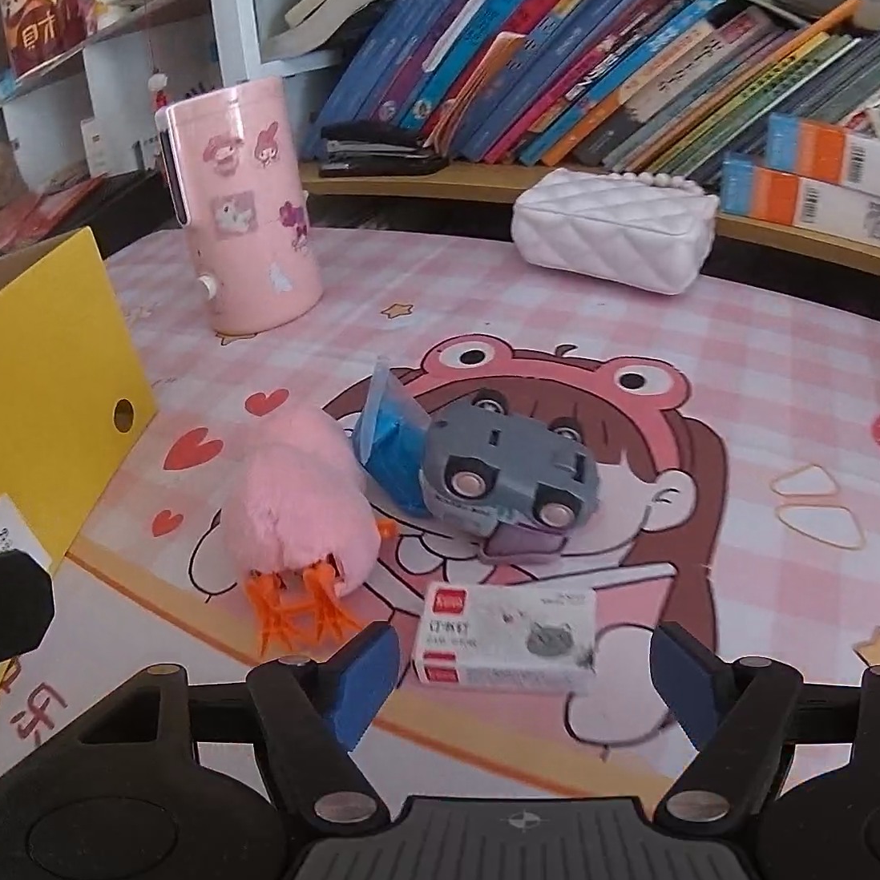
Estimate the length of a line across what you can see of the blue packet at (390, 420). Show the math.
Actual size ≈ 4.7 cm
Edge pixels: (389, 496), (391, 371)
Size in pixels = √((391 - 389)² + (496 - 371)²) = 125 px
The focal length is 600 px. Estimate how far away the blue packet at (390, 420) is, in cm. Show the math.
Distance from the camera = focal length × actual size / size in pixels = 600 × 4.7 / 125 = 22.6 cm
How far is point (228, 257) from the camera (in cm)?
30.8
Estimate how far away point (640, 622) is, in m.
0.192
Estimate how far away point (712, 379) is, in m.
0.292
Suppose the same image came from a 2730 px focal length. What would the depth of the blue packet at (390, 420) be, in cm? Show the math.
Distance from the camera = focal length × actual size / size in pixels = 2730 × 4.7 / 125 = 102.6 cm
